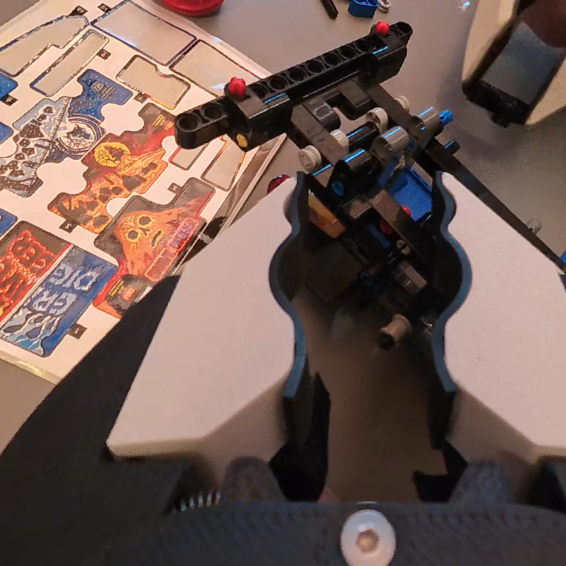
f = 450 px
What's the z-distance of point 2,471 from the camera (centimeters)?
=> 7 centimetres.
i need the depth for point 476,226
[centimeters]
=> Roughly 10 centimetres.
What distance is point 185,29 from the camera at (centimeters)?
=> Maybe 20 centimetres.
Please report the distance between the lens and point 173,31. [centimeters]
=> That's 19 centimetres.
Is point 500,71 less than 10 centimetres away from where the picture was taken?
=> no
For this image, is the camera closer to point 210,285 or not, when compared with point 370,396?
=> yes
